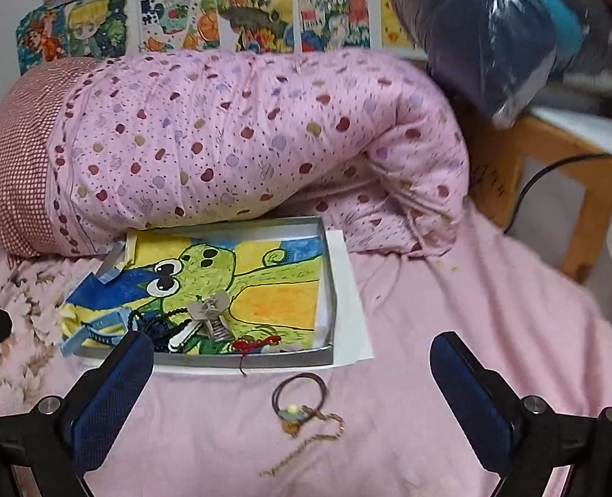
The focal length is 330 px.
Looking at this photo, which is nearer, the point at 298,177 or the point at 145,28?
the point at 298,177

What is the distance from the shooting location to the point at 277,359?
1.091ft

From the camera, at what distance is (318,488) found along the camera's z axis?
0.226 metres

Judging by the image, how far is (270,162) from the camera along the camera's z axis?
1.398 feet

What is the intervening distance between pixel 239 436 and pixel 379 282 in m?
0.264

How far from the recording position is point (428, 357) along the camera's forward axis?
325mm

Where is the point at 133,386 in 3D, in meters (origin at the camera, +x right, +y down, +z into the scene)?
(-0.054, 0.044, 0.089)

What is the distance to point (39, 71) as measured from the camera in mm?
504

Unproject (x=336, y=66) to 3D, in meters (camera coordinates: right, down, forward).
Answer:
(0.050, -0.285, 0.465)

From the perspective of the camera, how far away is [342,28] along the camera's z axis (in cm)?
98.9

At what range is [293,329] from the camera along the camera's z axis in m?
0.383

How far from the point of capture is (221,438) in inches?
10.72

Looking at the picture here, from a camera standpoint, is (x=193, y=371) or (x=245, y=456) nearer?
(x=245, y=456)

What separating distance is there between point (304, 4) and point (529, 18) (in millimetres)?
868

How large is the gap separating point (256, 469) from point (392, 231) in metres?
0.363

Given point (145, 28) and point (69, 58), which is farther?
point (145, 28)

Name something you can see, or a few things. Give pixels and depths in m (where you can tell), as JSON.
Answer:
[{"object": "pink bedsheet", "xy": [405, 457], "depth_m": 0.238}, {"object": "thin beaded chain", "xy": [302, 448]}, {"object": "shallow white tray", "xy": [249, 361], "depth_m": 0.333}, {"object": "rolled pink quilt", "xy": [216, 154], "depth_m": 0.433}, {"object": "dark hair tie", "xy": [300, 390]}]

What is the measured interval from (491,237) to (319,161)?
28.3cm
